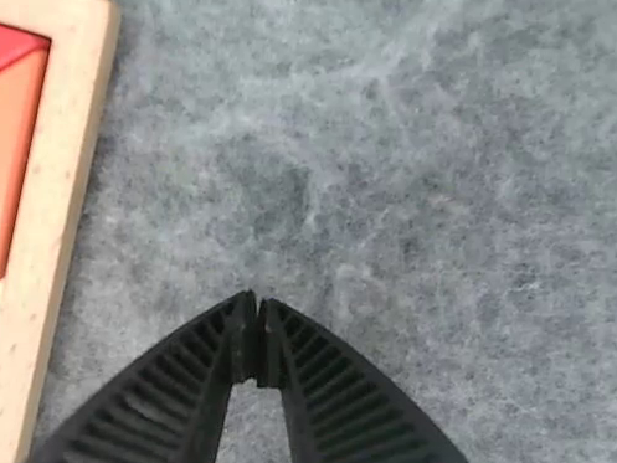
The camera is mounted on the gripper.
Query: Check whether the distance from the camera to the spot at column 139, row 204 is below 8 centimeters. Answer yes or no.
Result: no
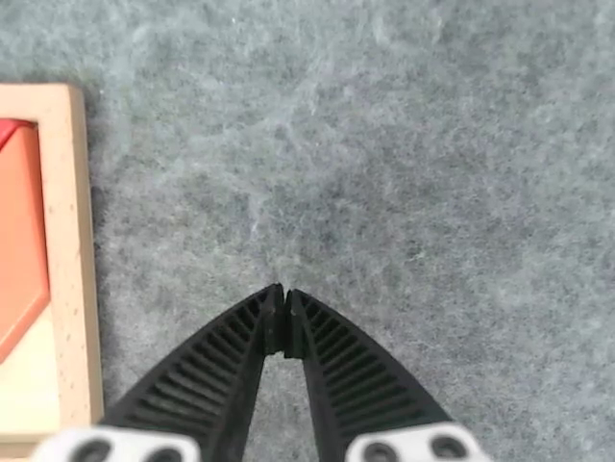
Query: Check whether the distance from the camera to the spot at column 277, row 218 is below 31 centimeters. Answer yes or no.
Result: yes
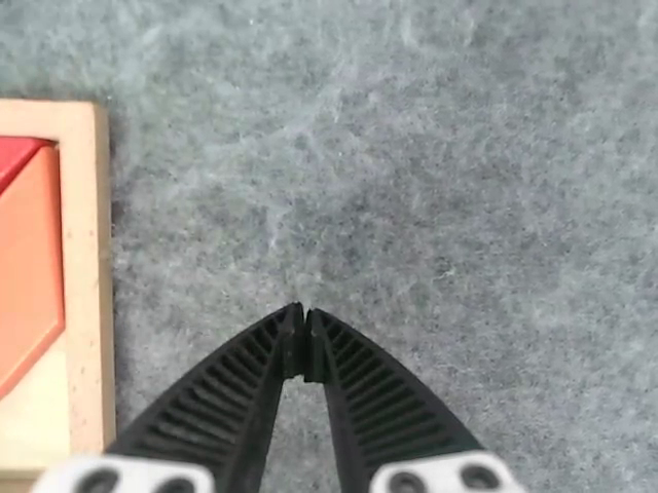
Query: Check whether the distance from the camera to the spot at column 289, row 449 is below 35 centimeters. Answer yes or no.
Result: yes
